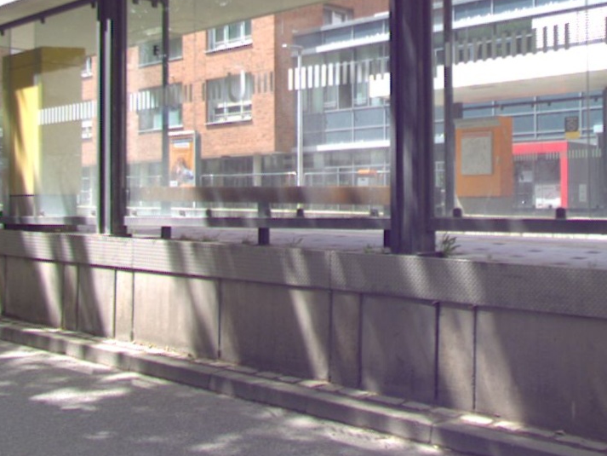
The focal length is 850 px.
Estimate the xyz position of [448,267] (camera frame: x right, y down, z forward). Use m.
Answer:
(0.87, 0.22, 5.01)

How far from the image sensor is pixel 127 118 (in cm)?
783

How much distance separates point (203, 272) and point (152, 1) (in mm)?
2889

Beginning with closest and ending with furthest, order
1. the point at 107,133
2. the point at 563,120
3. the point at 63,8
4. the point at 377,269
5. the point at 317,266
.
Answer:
the point at 563,120
the point at 377,269
the point at 317,266
the point at 107,133
the point at 63,8

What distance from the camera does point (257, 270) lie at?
627 cm

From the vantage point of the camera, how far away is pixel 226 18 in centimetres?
969

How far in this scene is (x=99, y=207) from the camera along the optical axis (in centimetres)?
794

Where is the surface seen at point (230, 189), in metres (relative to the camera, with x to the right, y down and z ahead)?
(-0.57, -0.30, 6.84)

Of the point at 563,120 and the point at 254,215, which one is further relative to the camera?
the point at 254,215

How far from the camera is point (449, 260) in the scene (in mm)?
5032

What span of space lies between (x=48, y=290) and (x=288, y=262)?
3455 millimetres

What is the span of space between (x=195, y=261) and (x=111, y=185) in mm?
1493

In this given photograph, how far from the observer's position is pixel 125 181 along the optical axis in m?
7.75

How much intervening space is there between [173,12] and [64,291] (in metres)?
3.15

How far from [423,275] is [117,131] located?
3.79 m

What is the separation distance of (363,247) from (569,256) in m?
1.70

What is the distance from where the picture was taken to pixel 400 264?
5304mm

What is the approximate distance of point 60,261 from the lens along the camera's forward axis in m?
8.34

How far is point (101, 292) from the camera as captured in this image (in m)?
7.80

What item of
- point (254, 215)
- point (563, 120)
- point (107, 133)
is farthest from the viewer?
point (107, 133)

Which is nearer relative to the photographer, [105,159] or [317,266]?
[317,266]

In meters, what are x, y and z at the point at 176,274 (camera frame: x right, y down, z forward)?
(-1.01, 0.35, 6.99)

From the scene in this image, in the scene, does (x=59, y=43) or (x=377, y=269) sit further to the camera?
(x=59, y=43)
